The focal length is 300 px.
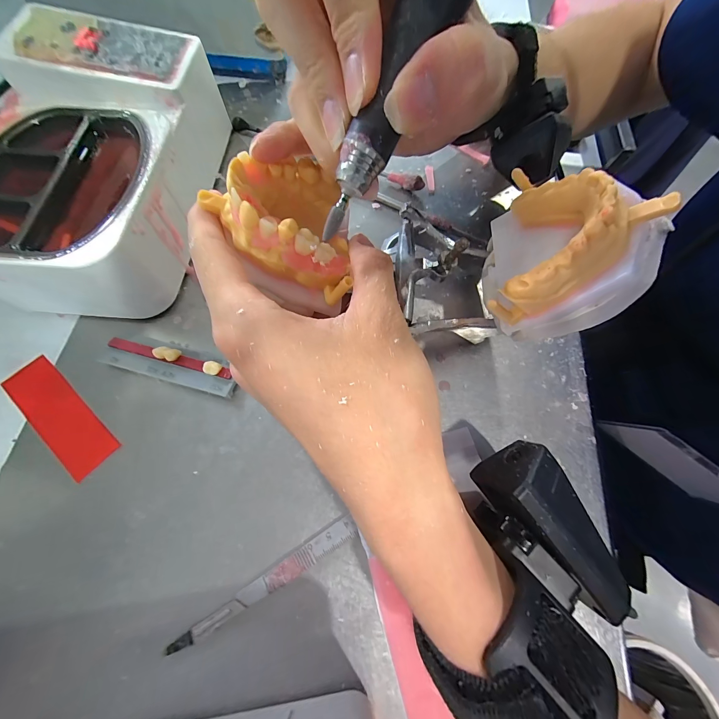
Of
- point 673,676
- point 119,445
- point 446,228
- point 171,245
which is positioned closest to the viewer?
point 119,445

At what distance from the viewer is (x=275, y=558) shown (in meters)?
0.146

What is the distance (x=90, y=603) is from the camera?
14.2 cm

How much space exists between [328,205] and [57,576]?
22.2cm

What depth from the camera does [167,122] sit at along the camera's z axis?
0.605 feet

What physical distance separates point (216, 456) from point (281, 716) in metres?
0.109

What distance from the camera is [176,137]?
0.189 m

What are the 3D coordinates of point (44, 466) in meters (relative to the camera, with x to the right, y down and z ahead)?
(-0.170, 0.058, 0.164)

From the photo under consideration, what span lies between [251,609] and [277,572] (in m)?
0.018

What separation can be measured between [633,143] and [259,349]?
0.583 metres

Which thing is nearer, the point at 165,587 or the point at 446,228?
the point at 165,587

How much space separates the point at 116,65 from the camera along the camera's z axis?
0.187m

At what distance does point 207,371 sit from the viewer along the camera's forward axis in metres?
0.170

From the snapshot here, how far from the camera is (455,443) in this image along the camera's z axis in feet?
0.555

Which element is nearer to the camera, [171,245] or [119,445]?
[119,445]

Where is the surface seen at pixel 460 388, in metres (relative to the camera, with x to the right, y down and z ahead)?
(0.061, 0.018, 0.182)

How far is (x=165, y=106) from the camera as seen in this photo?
0.193m

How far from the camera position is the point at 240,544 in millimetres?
149

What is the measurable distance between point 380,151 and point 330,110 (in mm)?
24

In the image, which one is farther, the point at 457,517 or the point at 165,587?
the point at 165,587

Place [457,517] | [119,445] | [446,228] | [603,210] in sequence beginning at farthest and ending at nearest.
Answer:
[446,228] > [119,445] > [603,210] > [457,517]

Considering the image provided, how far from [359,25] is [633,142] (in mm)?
520

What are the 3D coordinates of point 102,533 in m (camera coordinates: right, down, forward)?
(-0.130, 0.088, 0.153)
